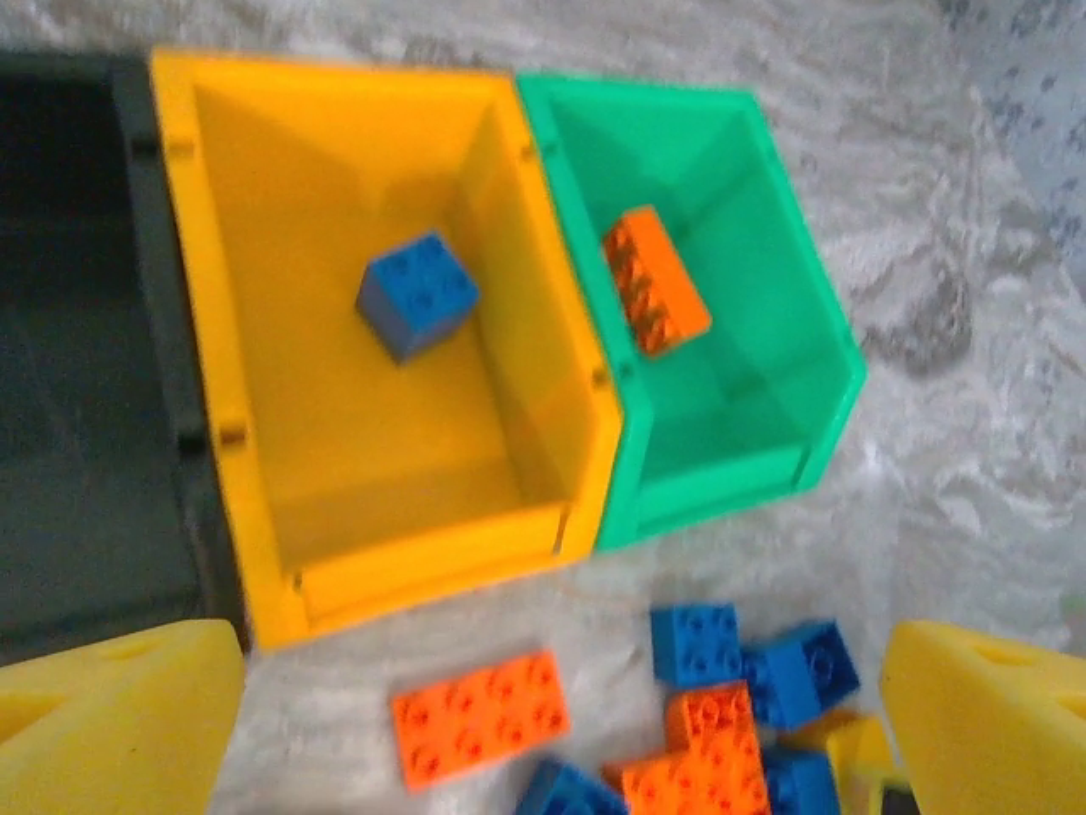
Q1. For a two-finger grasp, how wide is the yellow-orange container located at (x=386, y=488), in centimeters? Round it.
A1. 12 centimetres.

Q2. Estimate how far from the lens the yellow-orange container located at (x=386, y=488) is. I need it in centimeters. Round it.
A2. 26 centimetres.

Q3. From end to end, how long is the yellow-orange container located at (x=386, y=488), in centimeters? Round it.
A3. 18 centimetres.

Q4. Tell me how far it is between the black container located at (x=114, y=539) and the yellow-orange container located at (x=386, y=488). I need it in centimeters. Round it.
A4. 9 centimetres.

